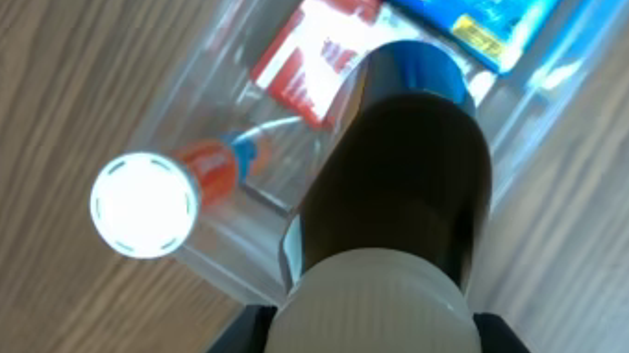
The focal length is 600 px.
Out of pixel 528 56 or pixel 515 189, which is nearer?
pixel 528 56

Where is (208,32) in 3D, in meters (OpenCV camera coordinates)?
(-0.058, -0.080, 0.334)

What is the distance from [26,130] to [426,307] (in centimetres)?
33.0

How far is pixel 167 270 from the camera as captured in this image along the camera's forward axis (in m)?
0.36

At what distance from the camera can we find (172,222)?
203 millimetres

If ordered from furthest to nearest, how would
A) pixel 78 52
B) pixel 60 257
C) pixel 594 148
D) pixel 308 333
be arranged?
pixel 60 257 > pixel 78 52 > pixel 594 148 > pixel 308 333

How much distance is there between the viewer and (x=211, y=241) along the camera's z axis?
354mm

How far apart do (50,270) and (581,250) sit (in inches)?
12.04

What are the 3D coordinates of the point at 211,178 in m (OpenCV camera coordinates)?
(-0.039, 0.000, 0.234)

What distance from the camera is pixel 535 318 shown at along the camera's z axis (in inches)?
13.46

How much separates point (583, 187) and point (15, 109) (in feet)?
1.06

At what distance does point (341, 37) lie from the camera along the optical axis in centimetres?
29.1

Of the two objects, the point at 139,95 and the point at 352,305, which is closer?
the point at 352,305

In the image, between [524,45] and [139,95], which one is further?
[139,95]

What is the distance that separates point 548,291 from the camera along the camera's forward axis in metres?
0.34

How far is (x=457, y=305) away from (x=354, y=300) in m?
0.02

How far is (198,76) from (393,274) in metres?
0.28

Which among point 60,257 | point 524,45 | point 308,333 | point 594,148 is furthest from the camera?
point 60,257

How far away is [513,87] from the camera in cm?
29.2

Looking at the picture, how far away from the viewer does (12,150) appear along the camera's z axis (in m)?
0.36

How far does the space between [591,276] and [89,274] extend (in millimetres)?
288

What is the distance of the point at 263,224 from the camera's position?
0.35 metres

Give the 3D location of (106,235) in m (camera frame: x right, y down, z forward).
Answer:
(-0.068, 0.019, 0.205)
